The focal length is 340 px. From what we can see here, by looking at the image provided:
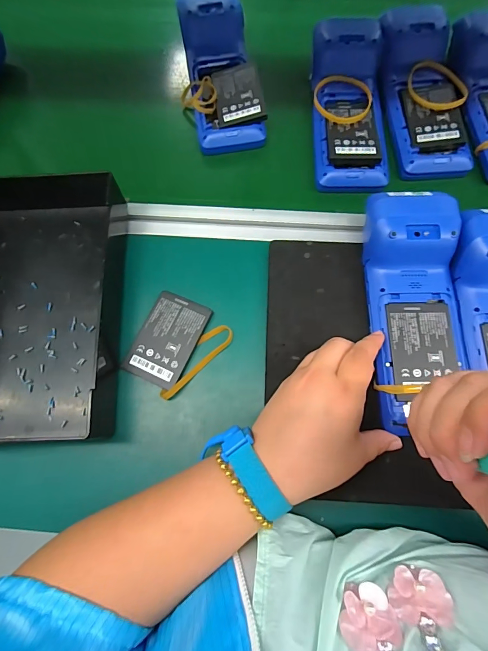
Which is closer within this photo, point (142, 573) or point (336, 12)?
point (142, 573)

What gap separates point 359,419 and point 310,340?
3.94 inches

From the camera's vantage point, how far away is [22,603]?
0.739 ft

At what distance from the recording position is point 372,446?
0.28 metres

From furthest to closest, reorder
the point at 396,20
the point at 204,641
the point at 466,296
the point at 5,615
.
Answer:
1. the point at 396,20
2. the point at 466,296
3. the point at 5,615
4. the point at 204,641

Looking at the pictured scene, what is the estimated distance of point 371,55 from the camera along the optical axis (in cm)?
41.3

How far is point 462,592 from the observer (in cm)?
21.3

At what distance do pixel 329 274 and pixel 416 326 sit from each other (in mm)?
96

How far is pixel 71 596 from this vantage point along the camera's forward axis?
8.91 inches

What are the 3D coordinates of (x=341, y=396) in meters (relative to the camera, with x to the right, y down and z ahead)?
(0.072, 0.052, 0.253)

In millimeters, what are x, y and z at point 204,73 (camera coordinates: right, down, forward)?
(-50, -318, 434)

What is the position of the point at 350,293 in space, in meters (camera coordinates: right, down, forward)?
(0.108, -0.033, 0.349)

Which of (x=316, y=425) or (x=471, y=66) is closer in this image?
(x=316, y=425)

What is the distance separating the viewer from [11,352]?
1.130ft

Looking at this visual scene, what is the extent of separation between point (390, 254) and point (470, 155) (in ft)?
0.62

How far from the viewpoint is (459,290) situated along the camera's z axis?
0.33m

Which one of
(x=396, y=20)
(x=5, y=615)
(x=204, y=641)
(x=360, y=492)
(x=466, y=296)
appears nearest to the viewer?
(x=204, y=641)

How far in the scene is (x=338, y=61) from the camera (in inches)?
16.40

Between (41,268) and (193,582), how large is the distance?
1.086 feet

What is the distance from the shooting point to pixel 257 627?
20.0 cm

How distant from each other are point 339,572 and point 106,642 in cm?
15.5

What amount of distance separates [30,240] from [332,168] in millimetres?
348
